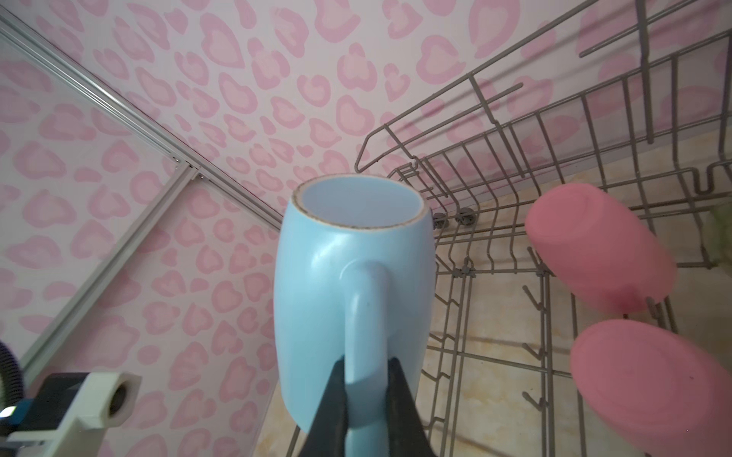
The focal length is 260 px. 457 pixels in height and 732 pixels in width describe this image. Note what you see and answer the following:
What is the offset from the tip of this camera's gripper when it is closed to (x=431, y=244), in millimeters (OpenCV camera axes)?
(28, -45, 8)

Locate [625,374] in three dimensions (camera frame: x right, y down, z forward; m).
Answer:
(0.155, 0.080, 0.151)

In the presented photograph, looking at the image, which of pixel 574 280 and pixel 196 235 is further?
pixel 196 235

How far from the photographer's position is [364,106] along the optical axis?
0.432m

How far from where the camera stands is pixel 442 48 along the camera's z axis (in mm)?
341

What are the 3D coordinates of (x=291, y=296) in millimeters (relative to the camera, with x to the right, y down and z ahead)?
(-28, 24, 98)

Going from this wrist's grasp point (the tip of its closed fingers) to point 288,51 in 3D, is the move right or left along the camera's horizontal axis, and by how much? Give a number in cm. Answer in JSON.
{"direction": "left", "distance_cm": 11.6}

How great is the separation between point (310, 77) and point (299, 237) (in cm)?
40.6

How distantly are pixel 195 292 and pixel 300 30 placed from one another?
547 millimetres

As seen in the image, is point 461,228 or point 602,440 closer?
point 602,440

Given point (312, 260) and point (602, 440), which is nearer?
point (312, 260)

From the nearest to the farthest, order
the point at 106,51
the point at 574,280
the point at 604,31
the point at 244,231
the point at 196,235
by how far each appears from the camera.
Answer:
the point at 574,280 → the point at 604,31 → the point at 106,51 → the point at 196,235 → the point at 244,231

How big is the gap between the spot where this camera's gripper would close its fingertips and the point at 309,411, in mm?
38

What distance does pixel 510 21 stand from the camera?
0.995 feet

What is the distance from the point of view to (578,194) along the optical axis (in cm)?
20.8

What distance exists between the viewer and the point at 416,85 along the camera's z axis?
1.267ft

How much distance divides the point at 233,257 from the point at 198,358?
0.224 metres

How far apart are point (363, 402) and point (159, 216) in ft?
2.105

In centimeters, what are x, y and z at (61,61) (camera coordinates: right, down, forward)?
(-56.5, -29.7, 47.7)

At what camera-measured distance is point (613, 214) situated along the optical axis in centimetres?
19.1

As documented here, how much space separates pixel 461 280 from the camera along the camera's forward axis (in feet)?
1.363

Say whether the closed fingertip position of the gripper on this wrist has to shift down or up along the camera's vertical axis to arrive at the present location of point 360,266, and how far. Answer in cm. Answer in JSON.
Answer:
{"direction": "up", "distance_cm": 3.9}

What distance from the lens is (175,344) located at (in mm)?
544

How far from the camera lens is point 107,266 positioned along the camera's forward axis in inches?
18.49

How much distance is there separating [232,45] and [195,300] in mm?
495

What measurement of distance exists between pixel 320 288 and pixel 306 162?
0.511 metres

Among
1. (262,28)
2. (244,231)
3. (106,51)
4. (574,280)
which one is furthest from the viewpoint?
(244,231)
